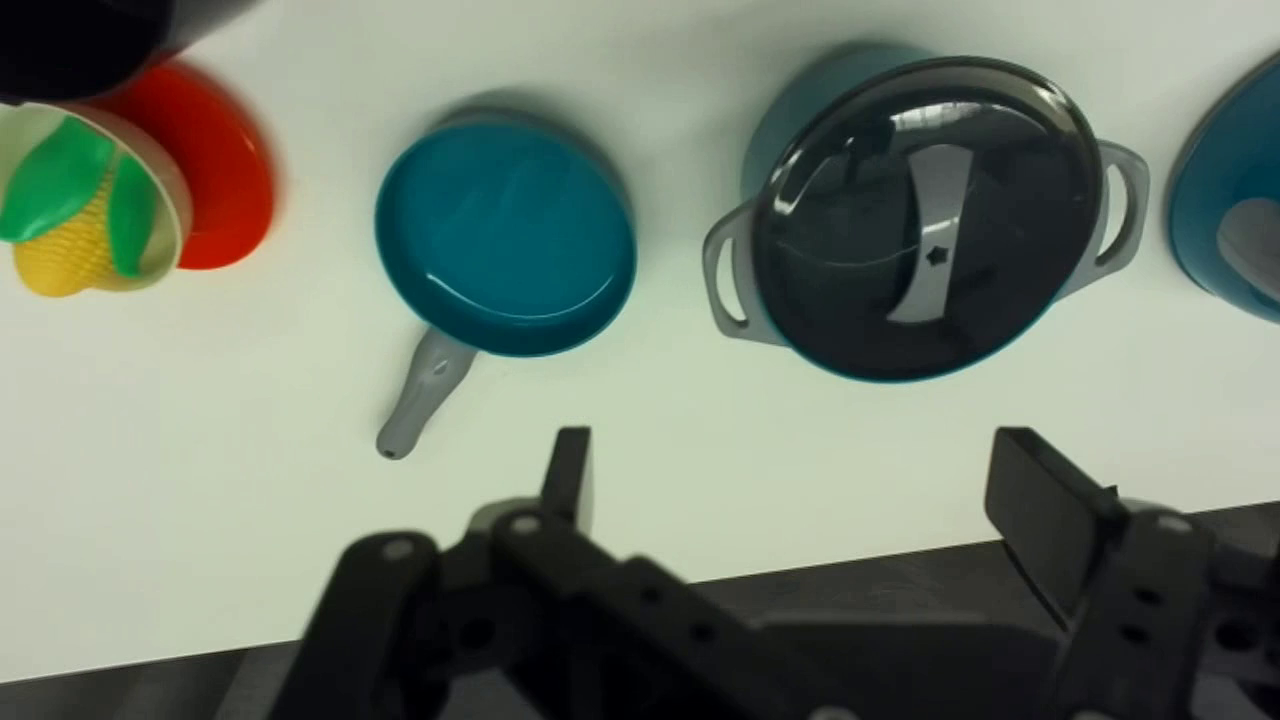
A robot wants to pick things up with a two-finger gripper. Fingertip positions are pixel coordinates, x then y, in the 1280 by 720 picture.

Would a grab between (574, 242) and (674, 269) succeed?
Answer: No

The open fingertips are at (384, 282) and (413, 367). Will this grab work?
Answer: No

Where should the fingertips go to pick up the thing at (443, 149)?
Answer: [[508, 281], [520, 367]]

